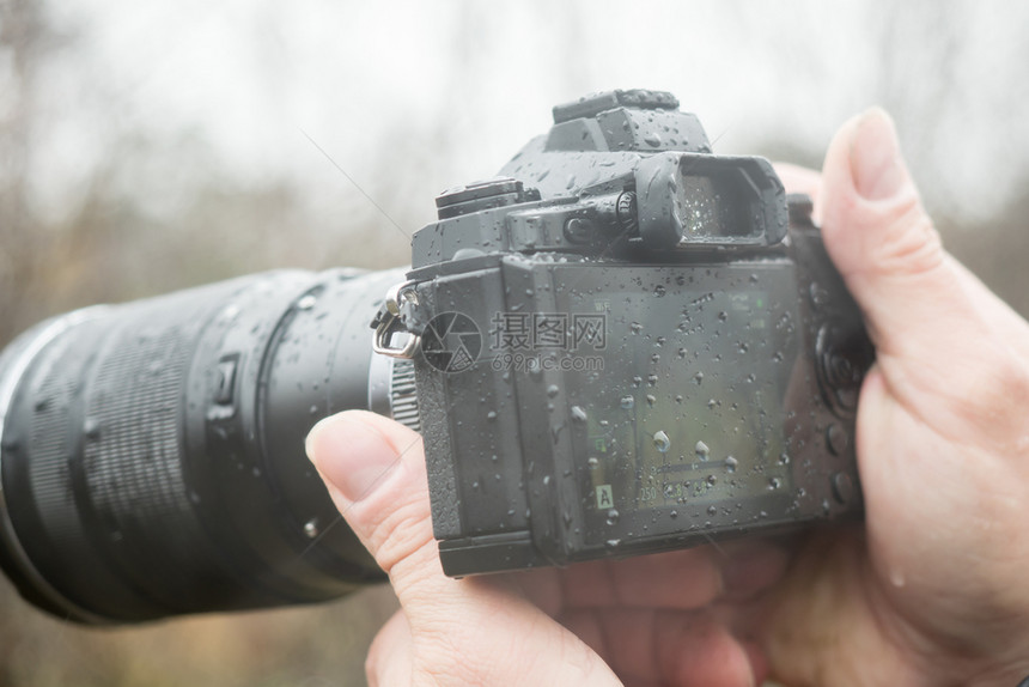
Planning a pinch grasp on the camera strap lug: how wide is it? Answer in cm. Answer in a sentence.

From the image, the width of the camera strap lug is estimated at 1 cm.

